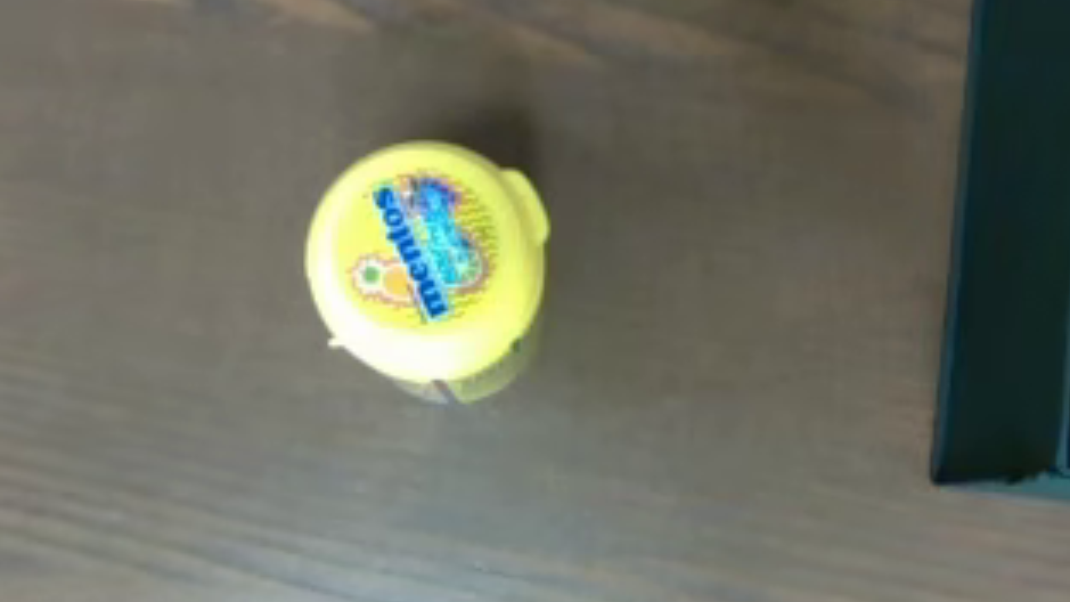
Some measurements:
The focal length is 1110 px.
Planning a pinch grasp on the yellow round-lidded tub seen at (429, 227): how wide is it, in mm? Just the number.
56
